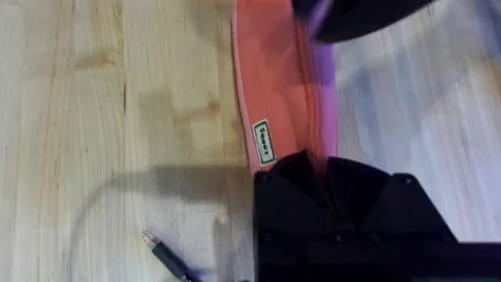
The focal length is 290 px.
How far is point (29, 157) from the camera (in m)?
0.255
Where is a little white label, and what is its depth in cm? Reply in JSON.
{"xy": [260, 126], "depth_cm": 22.0}
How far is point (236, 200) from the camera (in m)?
0.264
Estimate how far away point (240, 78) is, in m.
0.234
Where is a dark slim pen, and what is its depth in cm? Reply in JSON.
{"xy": [176, 266], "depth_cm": 24.0}
